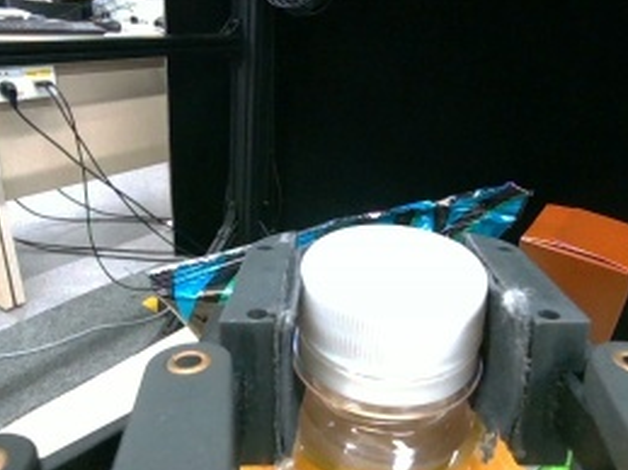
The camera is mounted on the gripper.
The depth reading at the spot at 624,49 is 3.0 ft.
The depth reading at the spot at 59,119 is 4.7 ft.
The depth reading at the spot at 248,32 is 4.1 ft.
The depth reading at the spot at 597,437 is 0.2 ft.
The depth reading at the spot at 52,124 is 4.7 ft.
